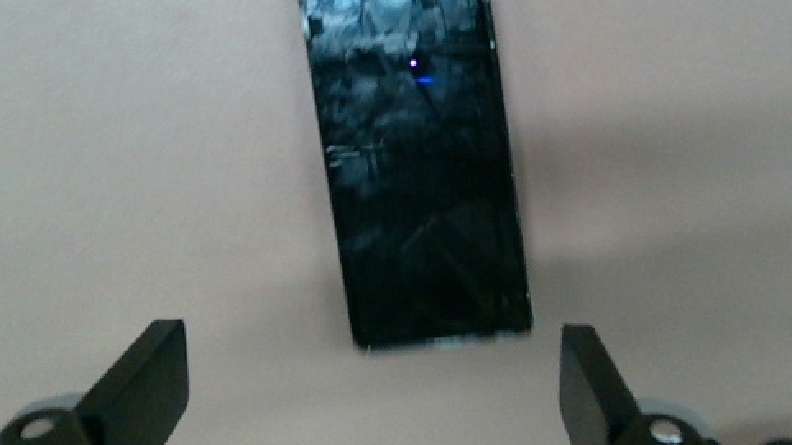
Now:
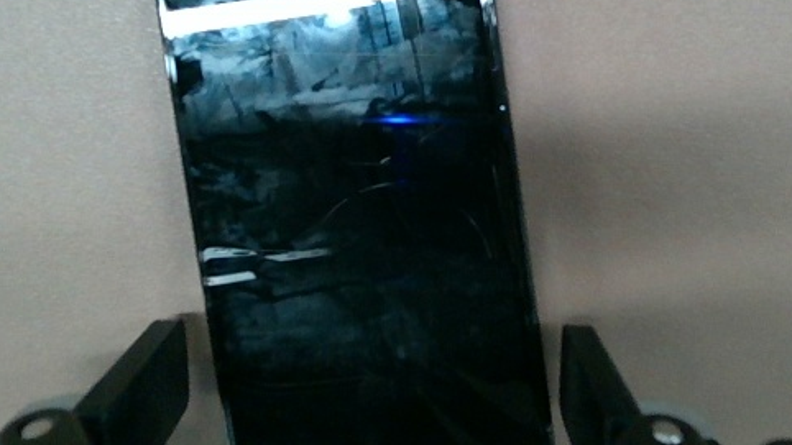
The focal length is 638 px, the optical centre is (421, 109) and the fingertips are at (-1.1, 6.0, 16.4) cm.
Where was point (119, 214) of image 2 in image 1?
[271, 108]
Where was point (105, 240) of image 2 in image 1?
[263, 124]
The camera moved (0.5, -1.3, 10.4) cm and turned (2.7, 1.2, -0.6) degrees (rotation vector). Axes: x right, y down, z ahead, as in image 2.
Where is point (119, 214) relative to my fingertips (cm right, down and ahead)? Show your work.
Same point in image 1: (271, 108)
Lens distortion: small
With the camera's turn undone = (271, 108) rotated by (-2.7, -1.2, 0.6) degrees = (257, 137)
Disparity in x = 257 - 119 = 138 px
Pixels from centre = 257 - 421 = -164 px
Depth = (focal length * move right - pixels from centre * move ahead) / disparity = (638 * 0.5 - (-164) * 10.4) / 138 = (319 - (-1705.6)) / 138 = 2024.6 / 138 = 14.7 cm
Right of the camera = (x - centre x) * depth / focal length = (119 - 421) * 14.7 / 638 = -7.0 cm
Down from the camera = (y - centre y) * depth / focal length = (214 - 109) * 14.7 / 638 = 2.4 cm
From the fingertips = (right, down, depth) - fingertips = (-7.0, 2.4, 14.7) - (-1.1, 6.0, 16.4) = (-5.9, -3.6, -1.7) cm
Between the fingers? no
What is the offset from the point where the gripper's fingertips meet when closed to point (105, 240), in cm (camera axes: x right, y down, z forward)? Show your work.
Same point in image 1: (263, 124)
Lens distortion: small
With the camera's turn undone = (263, 124) rotated by (-2.7, -1.2, 0.6) degrees = (248, 153)
Disparity in x = 248 - 105 = 143 px
Pixels from centre = 248 - 421 = -173 px
Depth = (focal length * move right - pixels from centre * move ahead) / disparity = (638 * 0.5 - (-173) * 10.4) / 143 = (319 - (-1799.2)) / 143 = 2118.2 / 143 = 14.8 cm
Right of the camera = (x - centre x) * depth / focal length = (105 - 421) * 14.8 / 638 = -7.3 cm
Down from the camera = (y - centre y) * depth / focal length = (240 - 109) * 14.8 / 638 = 3.0 cm
From the fingertips = (right, down, depth) - fingertips = (-7.3, 3.0, 14.8) - (-1.1, 6.0, 16.4) = (-6.2, -3.0, -1.6) cm
Between the fingers? no
